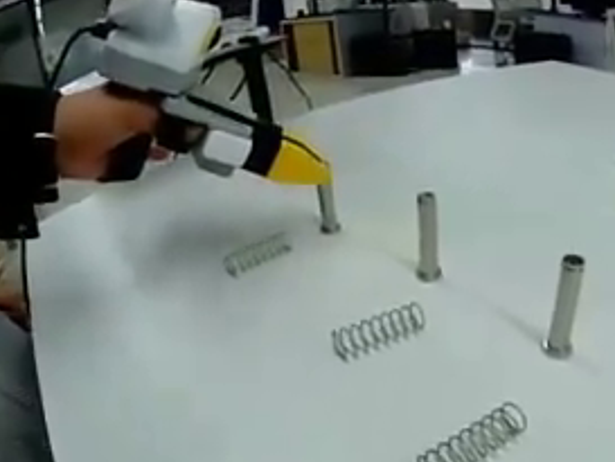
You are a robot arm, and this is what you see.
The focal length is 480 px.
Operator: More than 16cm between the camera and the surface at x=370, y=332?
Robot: Yes
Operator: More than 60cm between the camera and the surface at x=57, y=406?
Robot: No
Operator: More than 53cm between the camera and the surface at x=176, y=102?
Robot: No
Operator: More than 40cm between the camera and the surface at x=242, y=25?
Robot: Yes
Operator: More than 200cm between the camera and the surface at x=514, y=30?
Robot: Yes
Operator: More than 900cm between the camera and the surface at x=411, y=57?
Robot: No
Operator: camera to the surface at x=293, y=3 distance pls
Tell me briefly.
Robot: About 559.1cm.
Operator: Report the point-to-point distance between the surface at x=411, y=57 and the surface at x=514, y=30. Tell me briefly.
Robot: Somewhere around 112.1cm.
